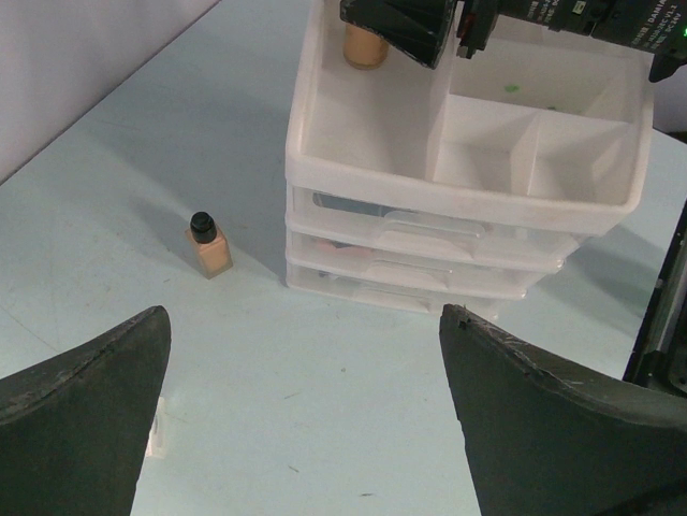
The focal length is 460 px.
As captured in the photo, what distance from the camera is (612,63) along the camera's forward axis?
33.7 centimetres

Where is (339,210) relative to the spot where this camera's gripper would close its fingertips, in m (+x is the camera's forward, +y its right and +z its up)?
(0.230, 0.009, 0.057)

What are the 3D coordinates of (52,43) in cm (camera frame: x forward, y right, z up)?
(49.6, -33.1, 24.3)

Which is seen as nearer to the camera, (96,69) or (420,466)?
(420,466)

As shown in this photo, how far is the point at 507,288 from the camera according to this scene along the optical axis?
44.2 cm

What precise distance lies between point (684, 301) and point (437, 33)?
455 mm

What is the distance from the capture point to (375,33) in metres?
0.316

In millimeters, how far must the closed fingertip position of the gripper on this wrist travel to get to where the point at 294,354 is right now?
337

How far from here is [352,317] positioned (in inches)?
19.60

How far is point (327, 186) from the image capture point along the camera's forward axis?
32.0cm

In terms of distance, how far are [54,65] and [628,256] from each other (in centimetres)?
71.6

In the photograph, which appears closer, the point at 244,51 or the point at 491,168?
the point at 491,168

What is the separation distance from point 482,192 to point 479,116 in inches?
2.22

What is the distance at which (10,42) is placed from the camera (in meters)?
0.454

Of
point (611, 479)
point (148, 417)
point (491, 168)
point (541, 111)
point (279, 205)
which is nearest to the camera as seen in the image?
point (611, 479)

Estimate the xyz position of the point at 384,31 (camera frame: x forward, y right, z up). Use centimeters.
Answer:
(30.8, 2.7, 15.0)

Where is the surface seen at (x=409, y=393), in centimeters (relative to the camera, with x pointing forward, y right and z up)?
(47.1, 6.6, -13.7)

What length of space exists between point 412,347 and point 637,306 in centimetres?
26.9

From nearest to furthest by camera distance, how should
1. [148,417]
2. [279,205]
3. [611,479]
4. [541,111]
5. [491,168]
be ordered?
[611,479] < [148,417] < [541,111] < [491,168] < [279,205]

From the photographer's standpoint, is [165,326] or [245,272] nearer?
[165,326]

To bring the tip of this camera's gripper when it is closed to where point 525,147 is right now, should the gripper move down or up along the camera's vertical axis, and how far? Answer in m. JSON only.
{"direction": "up", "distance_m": 0.094}

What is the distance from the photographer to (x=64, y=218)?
509mm

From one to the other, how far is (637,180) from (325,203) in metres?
0.214

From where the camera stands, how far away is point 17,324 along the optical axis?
0.452 metres

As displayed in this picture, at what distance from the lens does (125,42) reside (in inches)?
23.01

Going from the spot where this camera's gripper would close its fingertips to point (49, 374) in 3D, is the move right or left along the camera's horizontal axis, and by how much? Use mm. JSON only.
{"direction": "left", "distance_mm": 45}

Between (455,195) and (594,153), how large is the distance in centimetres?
11.5
